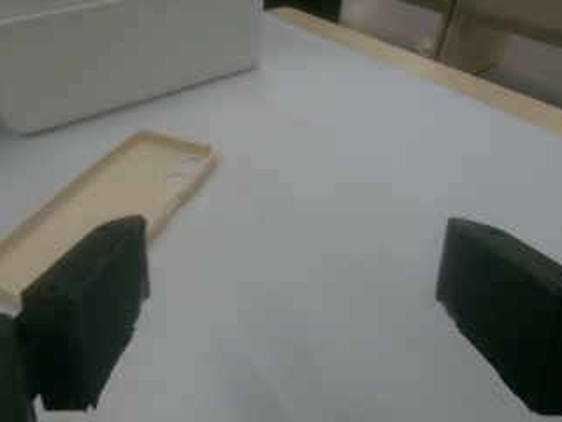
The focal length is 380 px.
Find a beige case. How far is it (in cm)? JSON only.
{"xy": [97, 201], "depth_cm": 27.4}
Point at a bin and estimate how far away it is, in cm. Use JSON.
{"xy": [104, 53], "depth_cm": 32.6}
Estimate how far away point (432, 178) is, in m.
0.287
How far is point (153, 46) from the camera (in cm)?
34.5
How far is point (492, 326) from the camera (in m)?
0.079
